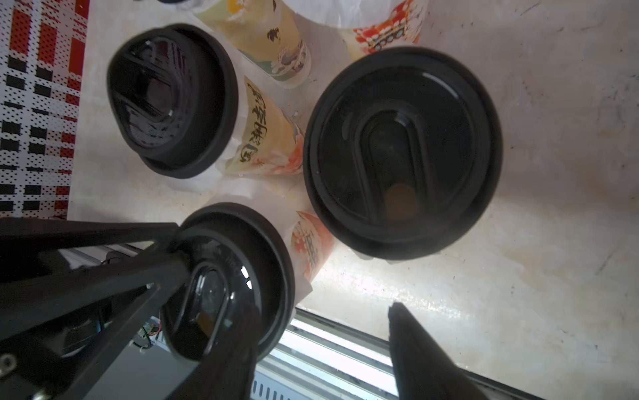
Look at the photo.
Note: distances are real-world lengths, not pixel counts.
dist pixel column 182, row 326 to pixel column 581, row 247 = 34.8 cm
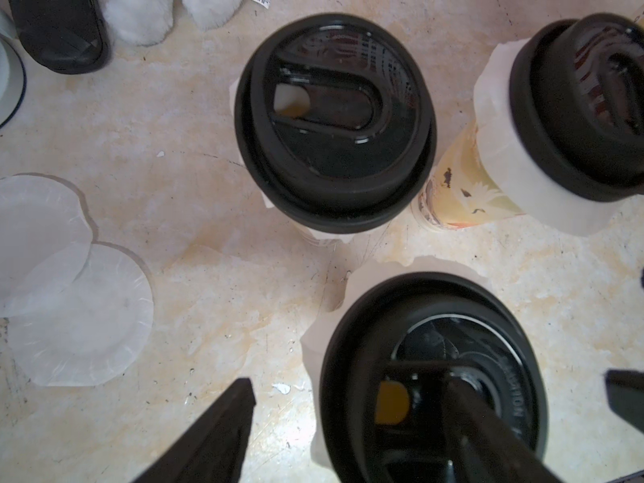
dist pixel column 122, row 277 to pixel column 280, row 449 = 20.8 cm
